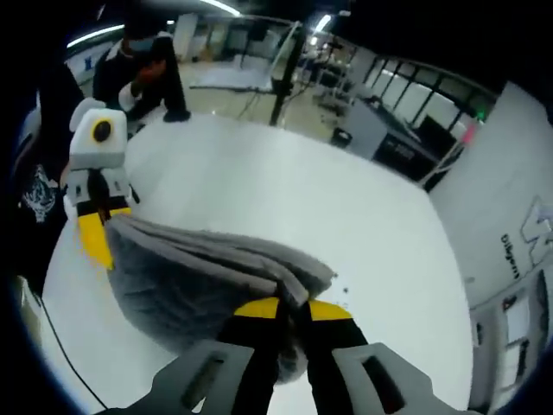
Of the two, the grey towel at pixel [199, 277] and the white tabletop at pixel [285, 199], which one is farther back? the white tabletop
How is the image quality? It is a somewhat blurry wide-angle view with fisheye distortion and dark edges.
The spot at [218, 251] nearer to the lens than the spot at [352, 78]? yes
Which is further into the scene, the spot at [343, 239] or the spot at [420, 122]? the spot at [420, 122]
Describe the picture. Two robot grippers with yellow-tipped fingers hold a folded grey cloth over a white table, with a person and an office-like room in the background.
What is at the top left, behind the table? a person wearing a face mask
